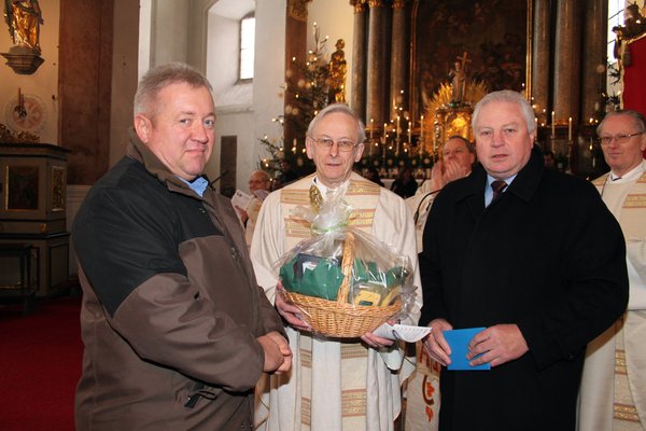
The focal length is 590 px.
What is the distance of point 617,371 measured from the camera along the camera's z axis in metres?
3.68

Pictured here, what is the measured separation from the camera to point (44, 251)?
28.1ft

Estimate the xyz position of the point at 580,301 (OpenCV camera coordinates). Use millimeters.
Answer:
(994, 330, 2268)

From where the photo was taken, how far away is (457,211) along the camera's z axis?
268cm

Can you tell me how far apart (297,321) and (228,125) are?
16.3 meters

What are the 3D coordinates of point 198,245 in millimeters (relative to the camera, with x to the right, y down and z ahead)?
(-401, 95, 1896)

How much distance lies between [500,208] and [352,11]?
604 inches

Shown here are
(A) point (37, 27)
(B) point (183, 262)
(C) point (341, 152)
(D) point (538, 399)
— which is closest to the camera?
(B) point (183, 262)

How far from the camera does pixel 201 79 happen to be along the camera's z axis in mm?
2039

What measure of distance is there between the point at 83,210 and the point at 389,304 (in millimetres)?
1139

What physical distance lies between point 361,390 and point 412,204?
2688mm

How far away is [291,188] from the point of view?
3316 millimetres

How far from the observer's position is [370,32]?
50.2ft

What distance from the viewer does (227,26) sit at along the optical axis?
19.4 metres

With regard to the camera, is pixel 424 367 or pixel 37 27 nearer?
pixel 424 367

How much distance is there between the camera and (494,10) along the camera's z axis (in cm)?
1434

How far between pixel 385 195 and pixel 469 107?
10.5 metres

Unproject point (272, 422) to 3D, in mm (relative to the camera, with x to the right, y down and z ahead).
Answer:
(-260, 1077, 3055)

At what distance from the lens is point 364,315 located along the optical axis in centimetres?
216

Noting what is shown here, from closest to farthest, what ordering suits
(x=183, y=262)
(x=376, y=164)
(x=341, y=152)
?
(x=183, y=262) < (x=341, y=152) < (x=376, y=164)

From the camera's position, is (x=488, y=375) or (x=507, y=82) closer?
(x=488, y=375)

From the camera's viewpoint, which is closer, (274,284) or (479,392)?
(479,392)

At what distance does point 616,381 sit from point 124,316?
10.5 feet
